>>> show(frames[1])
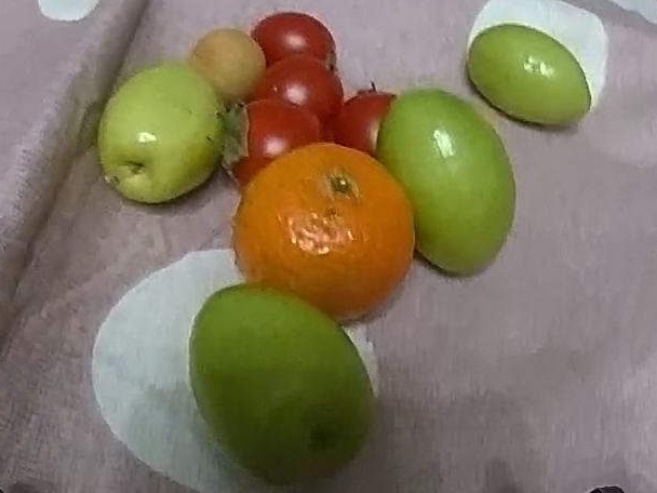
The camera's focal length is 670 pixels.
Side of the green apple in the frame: left.
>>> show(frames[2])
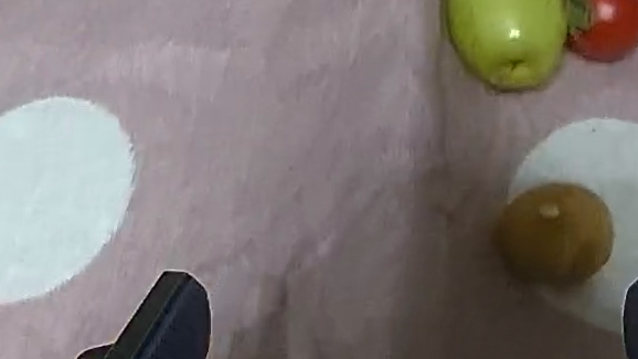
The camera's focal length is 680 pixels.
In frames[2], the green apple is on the right.
